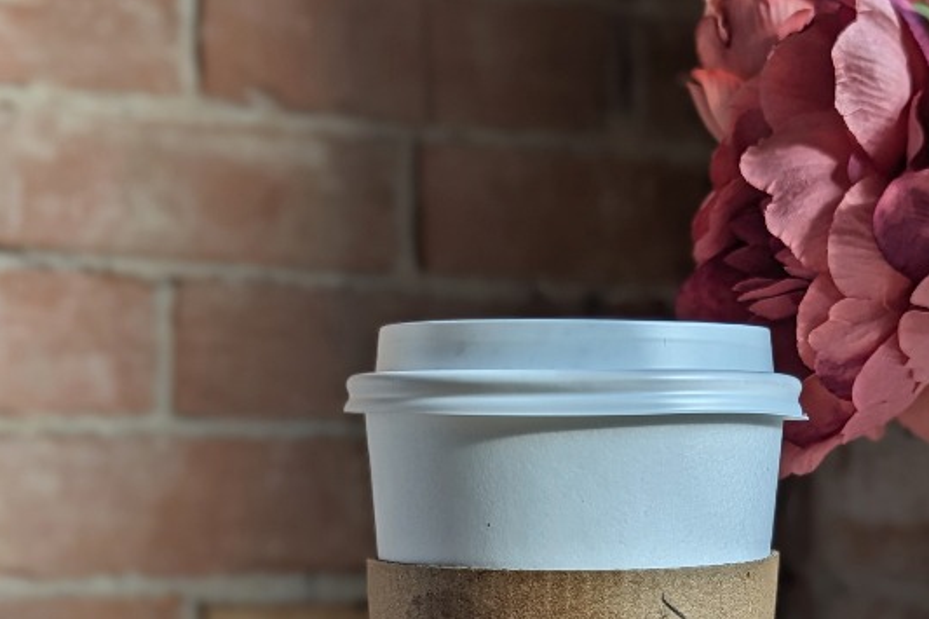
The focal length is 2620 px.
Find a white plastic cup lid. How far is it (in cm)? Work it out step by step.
Pixel: (576, 368)
Opposite edges: (356, 375), (799, 386)
Size in the image = √((799 - 356)² + (386 - 375)²) = 443 px
Real size ≈ 8.9 cm
Distance from the camera = focal length · real size / size in the image = 2620 · 8.9 / 443 = 52.6 cm
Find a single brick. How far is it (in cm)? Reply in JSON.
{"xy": [175, 189], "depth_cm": 93.0}
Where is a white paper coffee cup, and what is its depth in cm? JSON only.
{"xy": [572, 501], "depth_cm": 52.8}
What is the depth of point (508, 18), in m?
0.991
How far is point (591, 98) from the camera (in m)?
1.012
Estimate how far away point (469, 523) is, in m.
0.532
